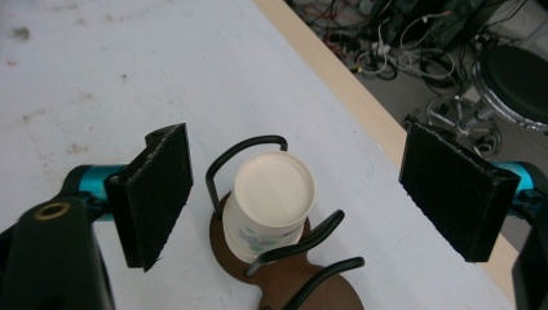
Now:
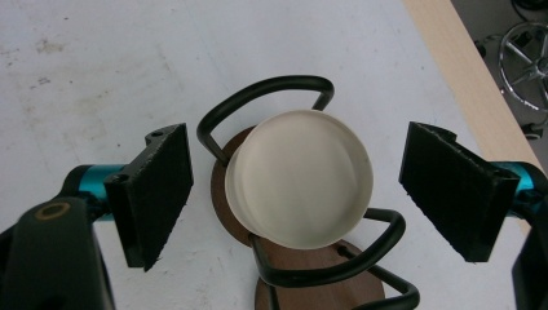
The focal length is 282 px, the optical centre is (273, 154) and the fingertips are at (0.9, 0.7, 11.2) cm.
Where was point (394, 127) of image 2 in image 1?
[343, 175]
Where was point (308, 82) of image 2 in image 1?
[271, 138]
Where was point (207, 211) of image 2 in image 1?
[208, 259]
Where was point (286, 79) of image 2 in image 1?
[257, 137]
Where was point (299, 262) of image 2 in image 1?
[288, 289]
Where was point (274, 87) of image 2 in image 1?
[251, 142]
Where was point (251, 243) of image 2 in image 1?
[248, 279]
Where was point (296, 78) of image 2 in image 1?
[263, 136]
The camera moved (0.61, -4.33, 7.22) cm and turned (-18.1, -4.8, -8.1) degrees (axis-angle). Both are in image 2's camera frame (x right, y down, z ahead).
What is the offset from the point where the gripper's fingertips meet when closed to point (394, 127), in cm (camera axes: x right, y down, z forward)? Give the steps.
Match in image 1: (343, 175)
Lens distortion: small
With the camera's turn undone = (343, 175) rotated by (18.1, 4.8, 8.1) degrees = (373, 96)
Parallax in y = 96 − 127 = -31 px
Pixels from centre = 96 − 154 = -58 px
Depth = (focal length × move down − pixels from centre × move ahead) / parallax = (282 × (-4.33) − (-58) × 7.22) / (-31) = (-1221.06 − (-418.76)) / (-31) = -802.3 / (-31) = 25.9 cm
Right of the camera = (x − centre x) × depth / focal length = (394 − 273) × 25.9 / 282 = 11.1 cm
Down from the camera = (y − centre y) × depth / focal length = (127 − 154) × 25.9 / 282 = -2.5 cm
From the fingertips = (right, down, depth) − fingertips = (11.1, -2.5, 25.9) − (0.9, 0.7, 11.2) = (10.2, -3.2, 14.7) cm
Would the fingertips close on that exact spot? no
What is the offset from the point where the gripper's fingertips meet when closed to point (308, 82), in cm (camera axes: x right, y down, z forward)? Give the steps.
Match in image 1: (271, 138)
Lens distortion: small
With the camera's turn undone = (271, 138) rotated by (18.1, 4.8, 8.1) degrees = (305, 45)
Parallax in y = 45 − 82 = -37 px
Pixels from centre = 45 − 154 = -109 px
Depth = (focal length × move down − pixels from centre × move ahead) / parallax = (282 × (-4.33) − (-109) × 7.22) / (-37) = (-1221.06 − (-786.98)) / (-37) = -434.08 / (-37) = 11.7 cm
Right of the camera = (x − centre x) × depth / focal length = (308 − 273) × 11.7 / 282 = 1.5 cm
Down from the camera = (y − centre y) × depth / focal length = (82 − 154) × 11.7 / 282 = -3.0 cm
From the fingertips = (right, down, depth) − fingertips = (1.5, -3.0, 11.7) − (0.9, 0.7, 11.2) = (0.6, -3.7, 0.5) cm
Would the fingertips close on that exact spot? no
